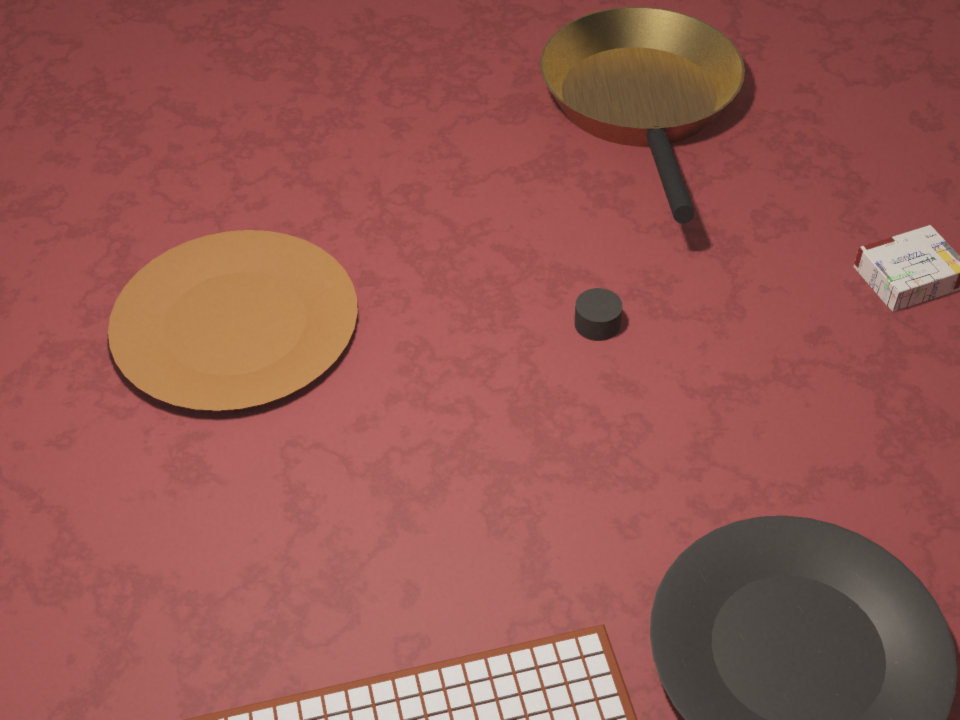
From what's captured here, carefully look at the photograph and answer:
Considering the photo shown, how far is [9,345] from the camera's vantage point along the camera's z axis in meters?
1.29

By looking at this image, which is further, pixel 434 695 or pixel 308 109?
pixel 308 109

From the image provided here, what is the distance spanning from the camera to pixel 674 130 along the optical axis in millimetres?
1451

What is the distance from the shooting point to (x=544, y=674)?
102.8 cm

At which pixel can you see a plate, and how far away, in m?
(232,320), 1.308 m

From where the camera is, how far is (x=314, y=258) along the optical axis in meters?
1.35

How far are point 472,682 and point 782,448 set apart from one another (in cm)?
37.5

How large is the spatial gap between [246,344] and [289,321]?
50mm

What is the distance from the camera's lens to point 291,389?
1.23 metres

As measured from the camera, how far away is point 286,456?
1.20 metres

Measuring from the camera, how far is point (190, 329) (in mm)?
1301

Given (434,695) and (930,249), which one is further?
(930,249)

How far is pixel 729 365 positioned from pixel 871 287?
19.1 centimetres

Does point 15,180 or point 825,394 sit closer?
point 825,394

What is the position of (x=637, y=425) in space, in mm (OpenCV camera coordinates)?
(149, 62, 1216)

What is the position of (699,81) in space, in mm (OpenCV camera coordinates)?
(266, -337, 1561)

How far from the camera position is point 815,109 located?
1.53 metres

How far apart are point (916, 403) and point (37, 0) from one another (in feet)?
4.01
